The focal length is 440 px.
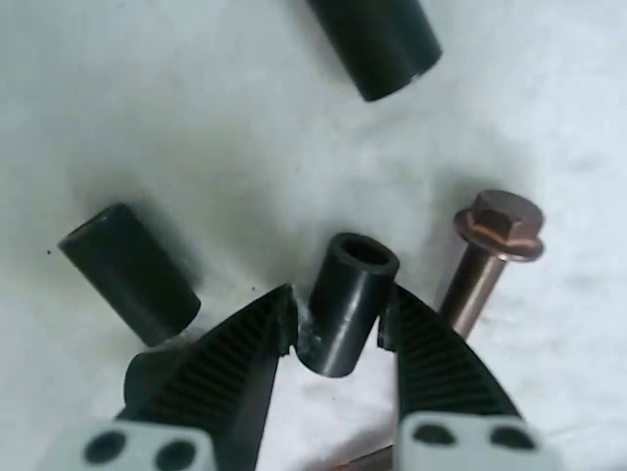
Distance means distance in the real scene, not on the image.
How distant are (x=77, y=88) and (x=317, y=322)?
0.084m

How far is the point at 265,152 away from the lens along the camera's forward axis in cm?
11.3

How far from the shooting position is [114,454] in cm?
7.1

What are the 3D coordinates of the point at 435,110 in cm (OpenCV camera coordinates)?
(2.8, -3.1, 10.9)

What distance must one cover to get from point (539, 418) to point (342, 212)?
0.099 metres

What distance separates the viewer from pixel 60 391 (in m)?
0.147

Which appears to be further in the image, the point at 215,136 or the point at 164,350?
the point at 164,350

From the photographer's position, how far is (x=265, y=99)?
0.108 meters

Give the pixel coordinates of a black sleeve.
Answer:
[351,294]

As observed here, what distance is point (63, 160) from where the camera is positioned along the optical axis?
0.115 metres

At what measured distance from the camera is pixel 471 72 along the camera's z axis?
10.5 cm

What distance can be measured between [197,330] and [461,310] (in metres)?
0.080

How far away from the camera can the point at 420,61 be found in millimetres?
95

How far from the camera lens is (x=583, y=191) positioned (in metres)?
0.116

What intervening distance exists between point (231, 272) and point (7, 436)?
11.0 centimetres

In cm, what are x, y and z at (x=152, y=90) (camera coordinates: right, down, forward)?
(-4.1, -3.5, 10.8)

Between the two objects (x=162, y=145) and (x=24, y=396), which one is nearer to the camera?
(x=162, y=145)

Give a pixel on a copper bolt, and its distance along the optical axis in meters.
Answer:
(490, 246), 0.111 meters
